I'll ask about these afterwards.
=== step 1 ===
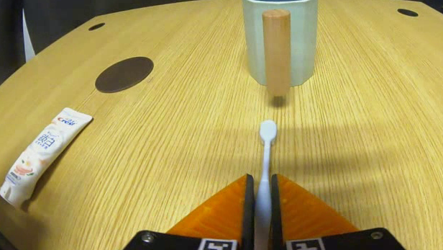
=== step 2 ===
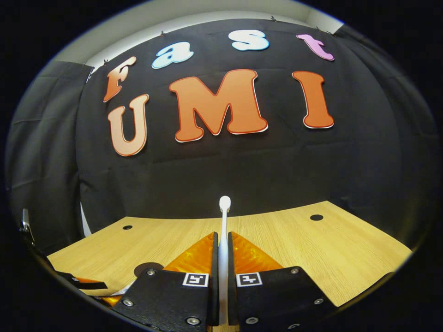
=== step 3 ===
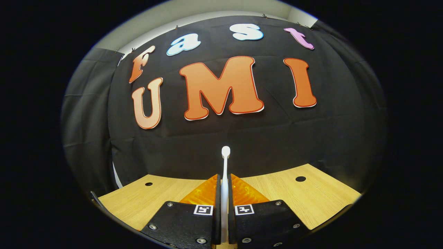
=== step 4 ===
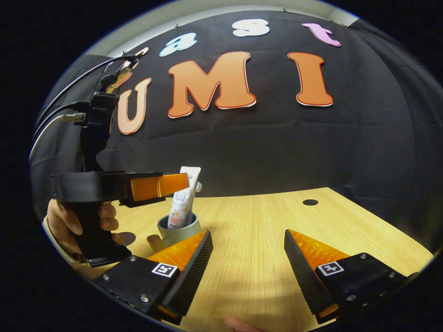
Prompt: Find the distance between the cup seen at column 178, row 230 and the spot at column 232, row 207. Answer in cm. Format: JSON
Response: {"estimate_cm": 30.3}

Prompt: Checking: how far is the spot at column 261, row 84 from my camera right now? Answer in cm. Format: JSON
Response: {"estimate_cm": 44.2}

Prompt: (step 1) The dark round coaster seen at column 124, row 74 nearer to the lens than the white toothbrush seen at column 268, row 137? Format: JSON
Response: {"estimate": false}

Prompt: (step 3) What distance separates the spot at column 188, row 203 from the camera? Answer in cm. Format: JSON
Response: {"estimate_cm": 6.3}

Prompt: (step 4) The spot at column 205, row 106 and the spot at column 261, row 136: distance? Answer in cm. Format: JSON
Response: {"estimate_cm": 24.4}

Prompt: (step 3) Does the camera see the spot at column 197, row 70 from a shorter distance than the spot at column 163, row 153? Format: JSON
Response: {"estimate": true}

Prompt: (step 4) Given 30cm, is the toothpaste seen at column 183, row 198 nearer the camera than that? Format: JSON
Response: {"estimate": true}

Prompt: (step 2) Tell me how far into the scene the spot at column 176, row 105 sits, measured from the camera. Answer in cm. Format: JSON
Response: {"estimate_cm": 51.2}

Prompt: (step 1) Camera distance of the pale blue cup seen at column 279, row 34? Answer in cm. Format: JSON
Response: {"estimate_cm": 14.8}

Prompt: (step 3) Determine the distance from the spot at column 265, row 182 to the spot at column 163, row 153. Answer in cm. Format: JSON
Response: {"estimate_cm": 55.5}

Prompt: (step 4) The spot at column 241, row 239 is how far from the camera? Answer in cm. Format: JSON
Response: {"estimate_cm": 28.2}

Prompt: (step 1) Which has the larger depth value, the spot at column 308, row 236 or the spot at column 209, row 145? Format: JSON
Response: {"estimate": "spot at column 209, row 145"}

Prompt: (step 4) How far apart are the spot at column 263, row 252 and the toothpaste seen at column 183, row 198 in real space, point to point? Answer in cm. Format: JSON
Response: {"estimate_cm": 18.5}

